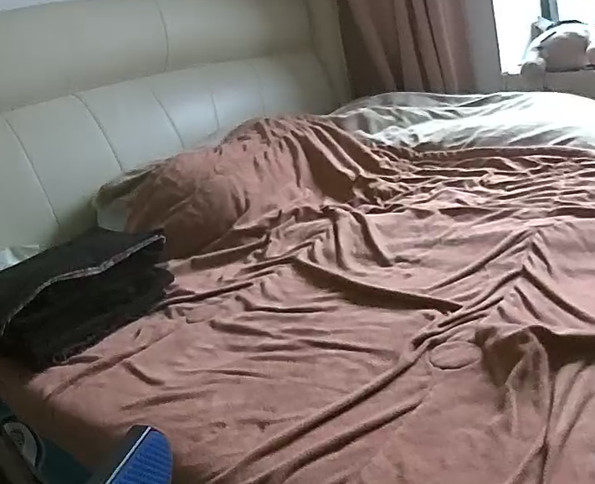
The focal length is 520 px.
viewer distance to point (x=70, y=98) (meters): 1.142
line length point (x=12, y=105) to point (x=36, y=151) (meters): 0.131
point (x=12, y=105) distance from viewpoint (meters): 1.039
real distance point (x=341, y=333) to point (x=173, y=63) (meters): 1.120
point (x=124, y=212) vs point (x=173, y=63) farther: point (x=173, y=63)
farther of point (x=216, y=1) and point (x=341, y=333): point (x=216, y=1)
